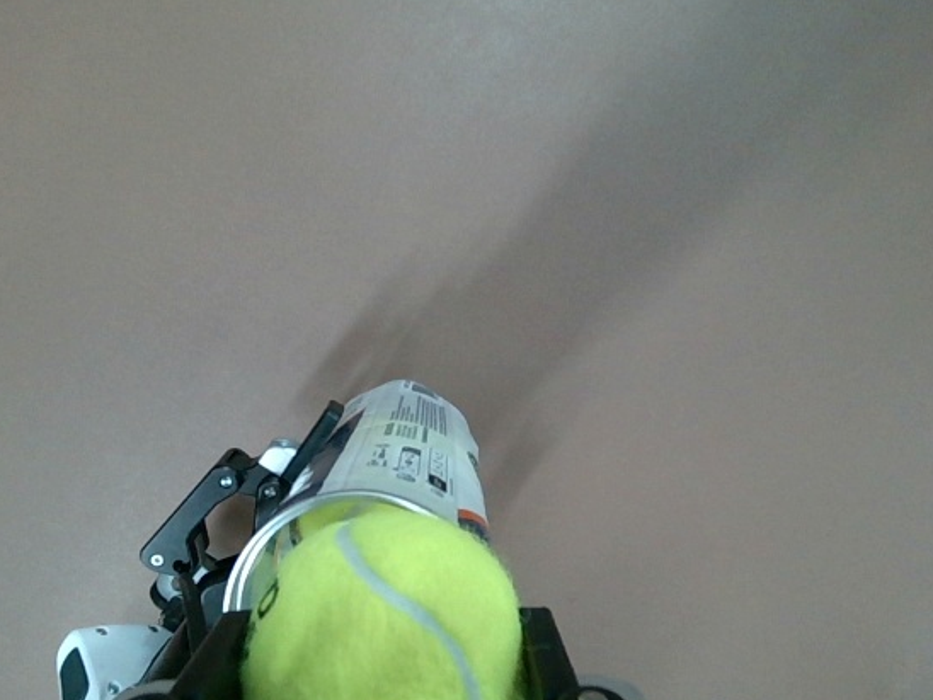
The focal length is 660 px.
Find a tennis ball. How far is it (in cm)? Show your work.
Pixel: (382, 666)
Opposite edges: (247, 654), (520, 654)
Span in pixels = 520 − 247 = 273 px
Actual span ≈ 5.6 cm
Distance = focal length × actual span ÷ span in pixels = 660 × 5.6 ÷ 273 = 13.5 cm
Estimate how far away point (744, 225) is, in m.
0.378
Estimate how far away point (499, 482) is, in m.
0.421
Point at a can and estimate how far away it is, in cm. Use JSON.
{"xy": [400, 448], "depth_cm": 21.4}
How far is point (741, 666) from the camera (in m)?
0.452
